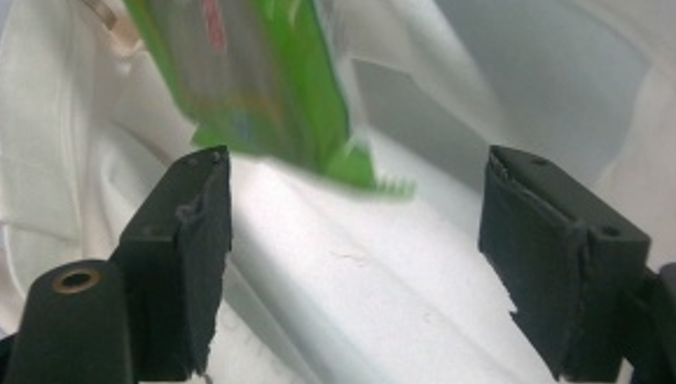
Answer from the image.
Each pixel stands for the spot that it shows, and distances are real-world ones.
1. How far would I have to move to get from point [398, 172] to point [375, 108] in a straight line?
~0.038m
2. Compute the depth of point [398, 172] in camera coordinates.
~0.240m
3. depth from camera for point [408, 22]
~0.200m
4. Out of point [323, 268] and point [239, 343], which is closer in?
point [239, 343]
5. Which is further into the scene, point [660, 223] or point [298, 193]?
point [298, 193]
